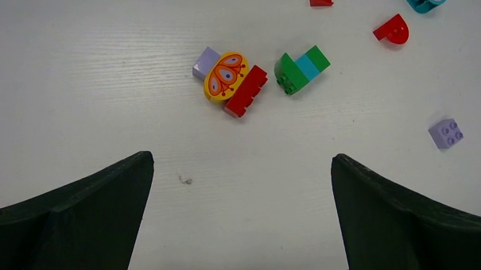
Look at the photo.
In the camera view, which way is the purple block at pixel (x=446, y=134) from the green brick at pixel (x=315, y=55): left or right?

right

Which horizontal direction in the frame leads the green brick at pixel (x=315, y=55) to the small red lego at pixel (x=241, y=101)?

left

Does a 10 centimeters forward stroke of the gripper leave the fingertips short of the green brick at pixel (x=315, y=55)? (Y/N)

Y.

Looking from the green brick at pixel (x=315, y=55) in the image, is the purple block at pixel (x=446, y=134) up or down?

down

